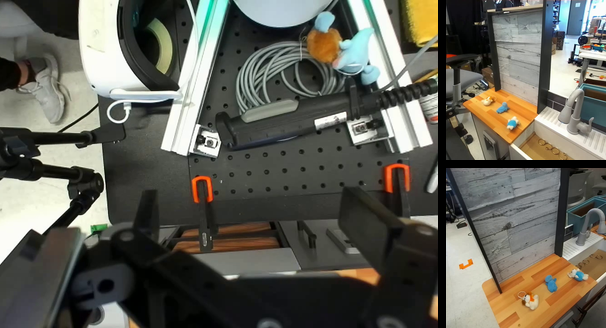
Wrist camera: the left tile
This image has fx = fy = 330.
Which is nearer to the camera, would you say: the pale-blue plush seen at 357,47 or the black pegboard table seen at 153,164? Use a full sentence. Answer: In this photo, of the pale-blue plush seen at 357,47 and the black pegboard table seen at 153,164, the one closer to the camera is the pale-blue plush.
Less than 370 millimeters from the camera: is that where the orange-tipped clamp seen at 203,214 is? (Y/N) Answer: N.
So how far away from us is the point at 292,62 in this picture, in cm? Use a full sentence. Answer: Measured from the camera, the point at 292,62 is 49 centimeters away.
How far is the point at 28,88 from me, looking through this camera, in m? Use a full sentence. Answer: From where the picture was taken, the point at 28,88 is about 1.32 meters away.
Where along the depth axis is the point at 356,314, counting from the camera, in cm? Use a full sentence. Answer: From where the picture was taken, the point at 356,314 is about 8 centimeters away.
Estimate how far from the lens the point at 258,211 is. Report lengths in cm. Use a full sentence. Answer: Seen from the camera, the point at 258,211 lies at a depth of 52 centimeters.
